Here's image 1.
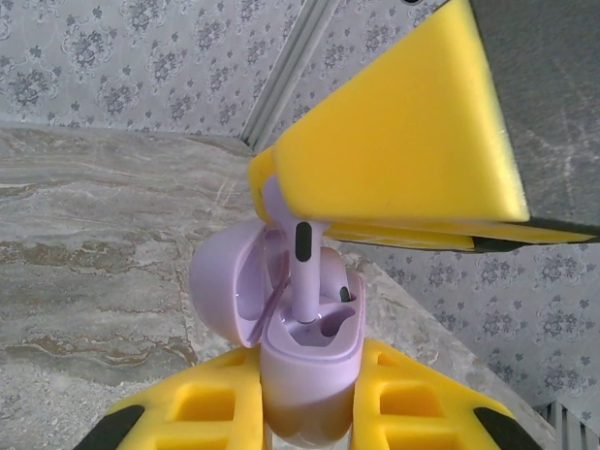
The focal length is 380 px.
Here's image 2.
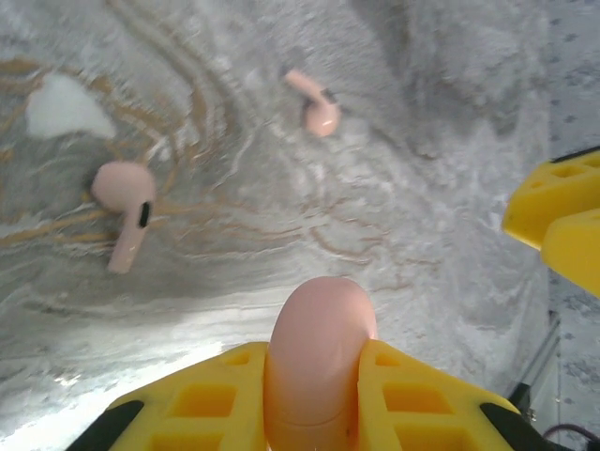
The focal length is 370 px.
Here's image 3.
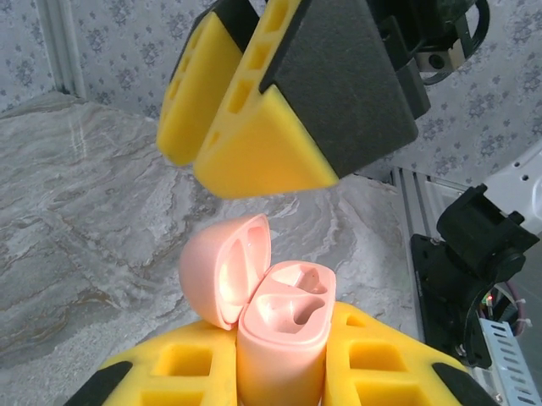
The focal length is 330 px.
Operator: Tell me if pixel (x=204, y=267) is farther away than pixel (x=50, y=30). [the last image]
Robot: no
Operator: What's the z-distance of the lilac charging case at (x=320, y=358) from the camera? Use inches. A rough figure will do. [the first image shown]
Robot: about 3 inches
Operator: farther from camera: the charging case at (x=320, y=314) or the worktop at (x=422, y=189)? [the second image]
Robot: the worktop
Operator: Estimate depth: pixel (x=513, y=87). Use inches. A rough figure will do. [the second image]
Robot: about 15 inches
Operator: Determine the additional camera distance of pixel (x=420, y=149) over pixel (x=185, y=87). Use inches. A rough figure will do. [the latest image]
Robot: about 21 inches
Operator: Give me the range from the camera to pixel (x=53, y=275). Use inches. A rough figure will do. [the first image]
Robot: about 13 inches
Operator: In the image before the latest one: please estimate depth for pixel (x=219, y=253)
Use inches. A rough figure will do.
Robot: about 5 inches
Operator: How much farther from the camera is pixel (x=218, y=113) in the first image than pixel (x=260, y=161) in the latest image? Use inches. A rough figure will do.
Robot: 25 inches
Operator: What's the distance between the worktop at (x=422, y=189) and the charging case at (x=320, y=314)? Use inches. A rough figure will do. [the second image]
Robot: about 8 inches
